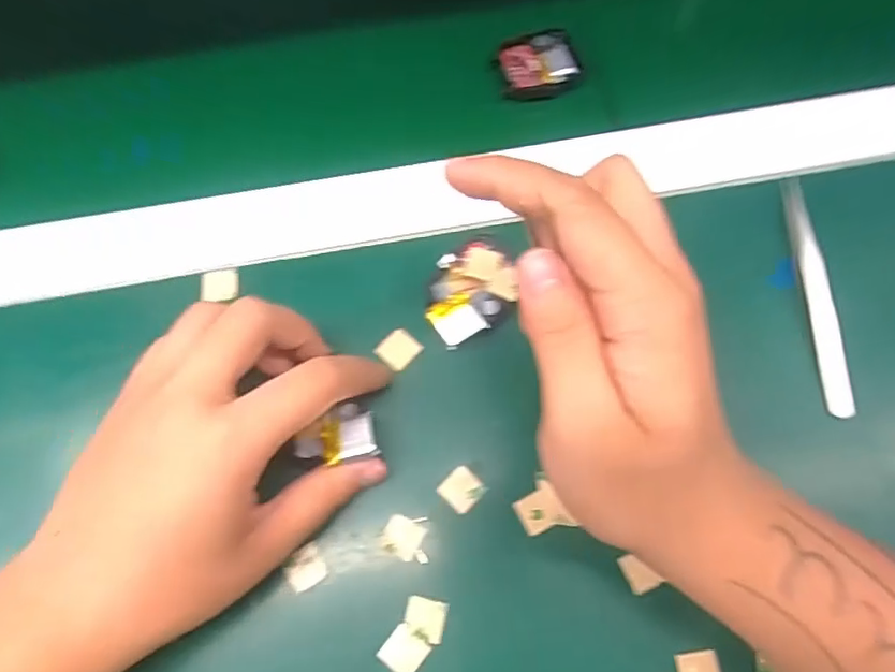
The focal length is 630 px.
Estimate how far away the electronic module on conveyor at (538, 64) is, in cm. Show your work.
Edge pixels: (501, 80), (577, 56)
Actual size: about 4.4 cm
Size in the image = sqrt((577 - 501)^2 + (80 - 56)^2) = 80 px
Depth = focal length * actual size / size in the image = 630 * 4.4 / 80 = 34.6 cm
